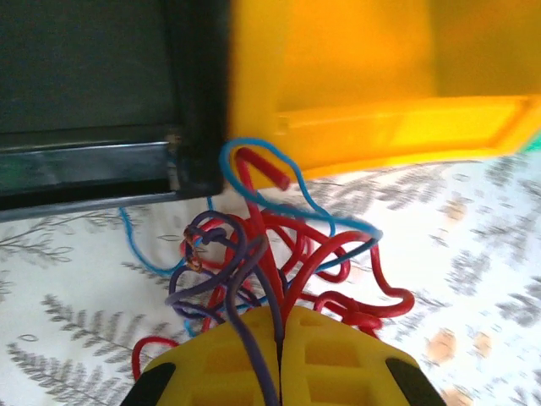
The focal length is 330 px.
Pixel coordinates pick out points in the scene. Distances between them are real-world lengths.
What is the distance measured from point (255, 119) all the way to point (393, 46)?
0.337 feet

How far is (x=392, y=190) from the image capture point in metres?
0.155

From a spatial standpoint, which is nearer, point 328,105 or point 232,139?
point 232,139

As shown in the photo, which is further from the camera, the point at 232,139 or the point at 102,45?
the point at 102,45

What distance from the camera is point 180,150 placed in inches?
3.39

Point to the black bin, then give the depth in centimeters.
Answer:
(93, 76), 11.6 centimeters

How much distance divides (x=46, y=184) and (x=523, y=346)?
0.780ft

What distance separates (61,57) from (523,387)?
0.274 meters

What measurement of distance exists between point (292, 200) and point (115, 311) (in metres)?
0.082

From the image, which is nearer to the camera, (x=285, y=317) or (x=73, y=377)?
(x=285, y=317)

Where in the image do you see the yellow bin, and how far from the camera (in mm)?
[338,68], 141 mm

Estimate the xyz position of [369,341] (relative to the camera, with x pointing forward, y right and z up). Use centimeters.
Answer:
(7.0, 2.1, -2.9)

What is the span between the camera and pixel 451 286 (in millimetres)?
167

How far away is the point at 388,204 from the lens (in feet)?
0.507

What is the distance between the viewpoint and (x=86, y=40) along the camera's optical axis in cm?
11.5

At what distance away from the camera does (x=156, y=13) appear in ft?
0.397

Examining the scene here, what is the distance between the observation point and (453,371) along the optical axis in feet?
0.557

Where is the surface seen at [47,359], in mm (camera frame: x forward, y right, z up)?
(119, -82, -57)

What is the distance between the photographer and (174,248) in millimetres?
129

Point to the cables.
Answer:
(270, 245)
